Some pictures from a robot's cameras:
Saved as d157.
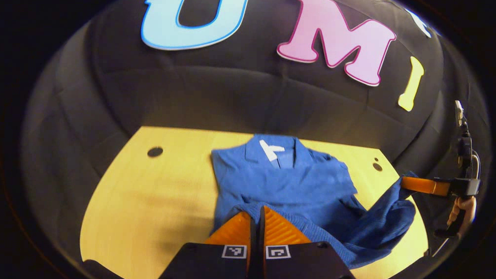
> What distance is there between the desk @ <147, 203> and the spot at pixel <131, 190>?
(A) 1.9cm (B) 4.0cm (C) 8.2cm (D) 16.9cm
C
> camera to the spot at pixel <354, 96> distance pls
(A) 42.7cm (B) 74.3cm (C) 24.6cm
A
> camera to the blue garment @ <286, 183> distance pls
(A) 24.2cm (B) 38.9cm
B
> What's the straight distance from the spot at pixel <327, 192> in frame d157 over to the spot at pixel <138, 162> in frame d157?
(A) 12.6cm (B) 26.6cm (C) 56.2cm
C
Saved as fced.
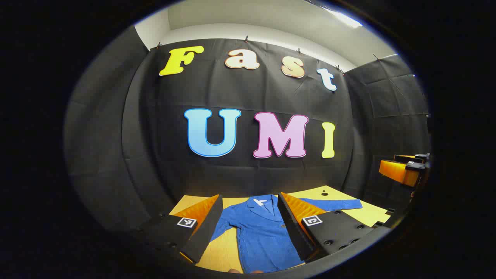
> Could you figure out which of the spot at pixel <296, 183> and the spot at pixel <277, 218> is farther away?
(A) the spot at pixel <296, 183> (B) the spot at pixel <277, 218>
A
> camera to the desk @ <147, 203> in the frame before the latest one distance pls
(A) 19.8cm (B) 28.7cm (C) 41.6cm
B
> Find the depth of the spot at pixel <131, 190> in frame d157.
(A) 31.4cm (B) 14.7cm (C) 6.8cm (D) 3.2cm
A
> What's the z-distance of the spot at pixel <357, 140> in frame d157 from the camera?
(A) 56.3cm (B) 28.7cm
A
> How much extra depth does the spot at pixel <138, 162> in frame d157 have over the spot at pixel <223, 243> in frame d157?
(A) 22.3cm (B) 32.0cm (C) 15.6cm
B
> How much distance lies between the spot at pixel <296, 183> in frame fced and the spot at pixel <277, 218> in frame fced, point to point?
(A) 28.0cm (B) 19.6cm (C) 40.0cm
C
